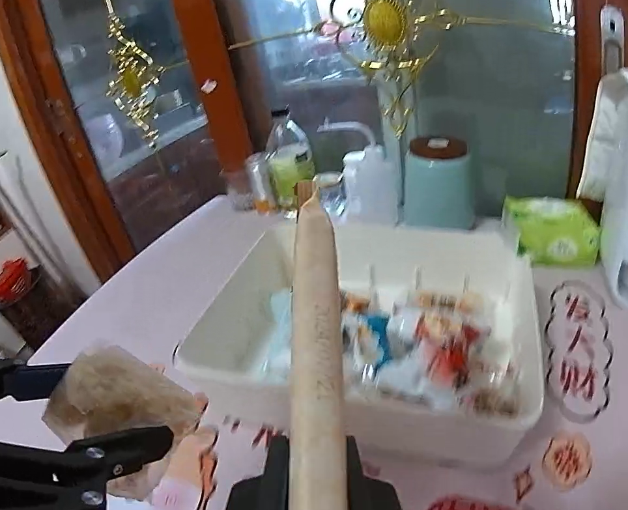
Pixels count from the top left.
1. I need to know which is nearer the camera, point (223,141) or point (98,417). Use a full sentence.
Of point (223,141) and point (98,417), the lower depth value goes to point (98,417).
2. How far apart, point to point, are point (92,53) and point (339,89)? Use a full sentence.
The vector from point (92,53) to point (339,89) has a length of 73.7 cm.
3. Let me know the depth of point (92,53). Use a full sentence.
In this image, the depth of point (92,53) is roughly 88.3 cm.
4. i need the depth for point (358,113)
Tell me briefly.
The range from the camera to point (358,113) is 68.1 cm.
5. What's the distance between point (223,141) and point (202,281)? Use a full sentence.
Taking depth into account, point (223,141) and point (202,281) are 34.7 cm apart.
6. Which has more distance from the camera: point (339,89) or point (197,180)? Tell me briefly.
For point (197,180) versus point (339,89), the deeper object is point (197,180).
7. distance from camera to point (202,281)? Tell me briefly.
The picture puts point (202,281) at a depth of 61.2 cm.
